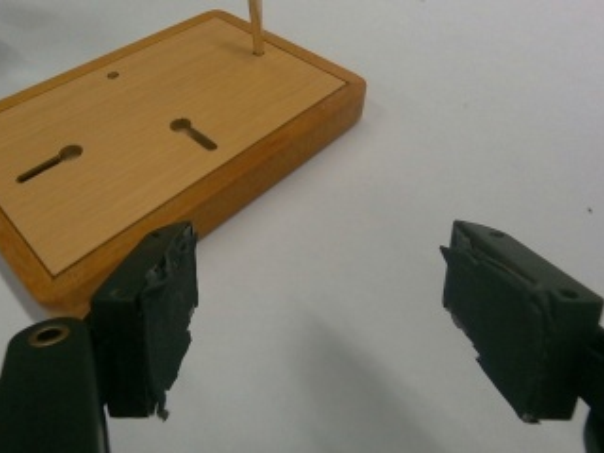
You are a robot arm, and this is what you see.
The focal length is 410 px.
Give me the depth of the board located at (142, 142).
17.1 centimetres
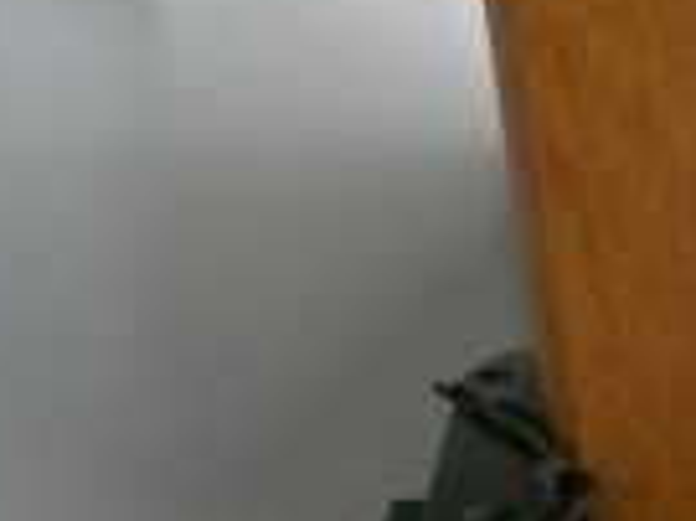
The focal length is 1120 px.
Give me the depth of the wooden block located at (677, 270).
8.7 centimetres
